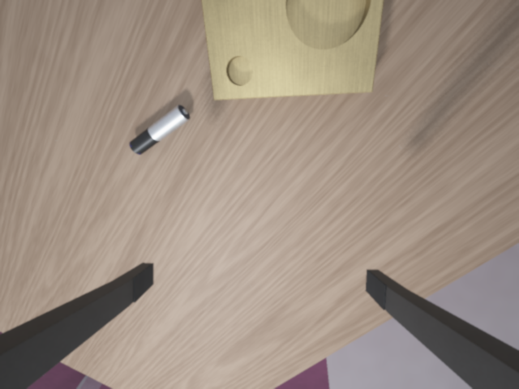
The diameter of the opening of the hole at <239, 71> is 0.014 metres.
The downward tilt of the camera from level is 63°.
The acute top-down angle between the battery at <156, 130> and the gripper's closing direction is 34°.
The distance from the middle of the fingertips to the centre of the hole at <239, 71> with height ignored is 0.097 metres.
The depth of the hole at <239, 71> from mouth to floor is 0.006 metres.
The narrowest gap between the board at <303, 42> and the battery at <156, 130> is 0.023 metres.
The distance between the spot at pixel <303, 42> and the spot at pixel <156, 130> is 0.098 metres.
